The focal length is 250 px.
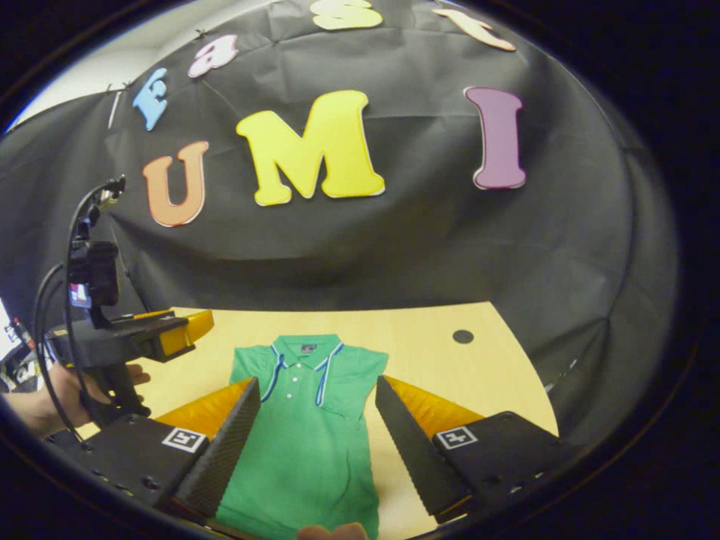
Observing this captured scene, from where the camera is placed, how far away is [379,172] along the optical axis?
503 millimetres

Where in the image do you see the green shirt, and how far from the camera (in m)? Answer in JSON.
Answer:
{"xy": [304, 419], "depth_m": 0.337}

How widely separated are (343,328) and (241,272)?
0.369m

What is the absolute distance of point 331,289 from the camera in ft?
2.247

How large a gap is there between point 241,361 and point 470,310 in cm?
61.7

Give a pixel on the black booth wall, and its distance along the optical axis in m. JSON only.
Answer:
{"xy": [359, 254], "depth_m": 0.619}

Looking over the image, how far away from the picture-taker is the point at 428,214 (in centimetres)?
54.5

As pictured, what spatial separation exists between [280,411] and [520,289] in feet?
2.257

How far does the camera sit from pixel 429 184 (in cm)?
50.1

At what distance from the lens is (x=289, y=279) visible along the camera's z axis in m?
0.675

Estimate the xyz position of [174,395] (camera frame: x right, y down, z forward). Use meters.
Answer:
(-0.389, 0.318, 0.334)

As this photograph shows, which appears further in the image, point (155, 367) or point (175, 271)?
point (175, 271)

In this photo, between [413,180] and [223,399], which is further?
[413,180]

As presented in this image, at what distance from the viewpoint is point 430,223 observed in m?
0.560

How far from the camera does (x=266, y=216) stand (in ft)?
1.925

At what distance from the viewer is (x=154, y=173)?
20.23 inches

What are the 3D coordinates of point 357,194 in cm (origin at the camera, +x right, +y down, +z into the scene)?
(-0.1, -19.9, 53.7)

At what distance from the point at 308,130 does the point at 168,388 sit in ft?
2.515

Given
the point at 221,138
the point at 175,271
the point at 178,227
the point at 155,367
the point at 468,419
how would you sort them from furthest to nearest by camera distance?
the point at 175,271 → the point at 178,227 → the point at 221,138 → the point at 155,367 → the point at 468,419
